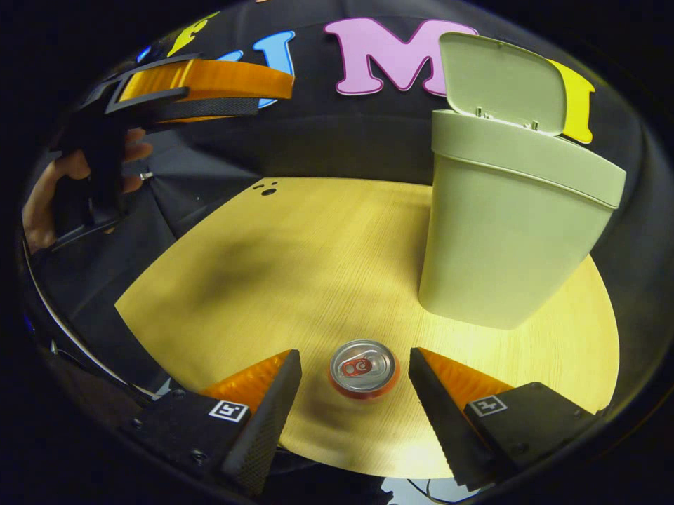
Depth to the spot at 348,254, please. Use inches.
The estimated depth of the spot at 348,254 from the camera is 15.9 in.
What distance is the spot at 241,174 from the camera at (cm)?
The camera sees the spot at 241,174 at a depth of 78.3 cm.
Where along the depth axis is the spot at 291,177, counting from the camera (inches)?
The z-distance from the camera to the spot at 291,177 is 30.3 in.
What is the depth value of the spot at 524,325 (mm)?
The z-distance from the camera to the spot at 524,325 is 222 mm.
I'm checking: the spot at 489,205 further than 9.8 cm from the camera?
Yes.
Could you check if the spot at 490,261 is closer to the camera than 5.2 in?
No.
